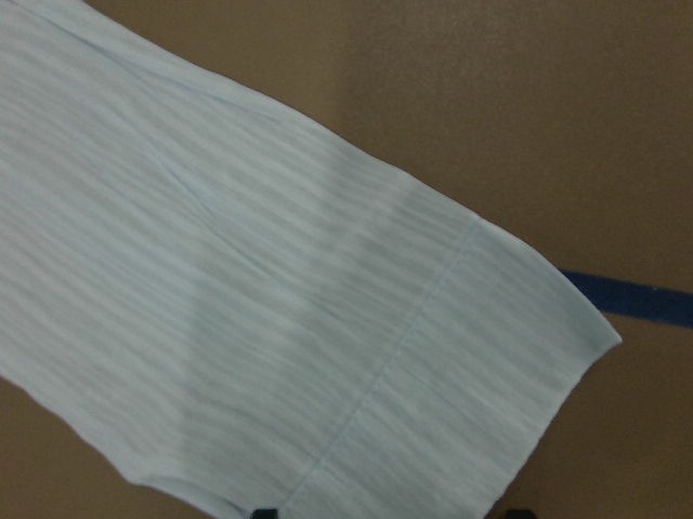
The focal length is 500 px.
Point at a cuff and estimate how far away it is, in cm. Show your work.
Location: (478, 358)
Edges: (384, 367), (523, 463)
Span in the image = √((523 − 384)² + (463 − 367)²) = 169 px
Real span ≈ 5.0 cm
Depth = focal length × real span / span in the image = 500 × 5.0 / 169 = 14.8 cm
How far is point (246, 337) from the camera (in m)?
0.155
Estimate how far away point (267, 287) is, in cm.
15.5
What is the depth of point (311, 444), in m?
0.154
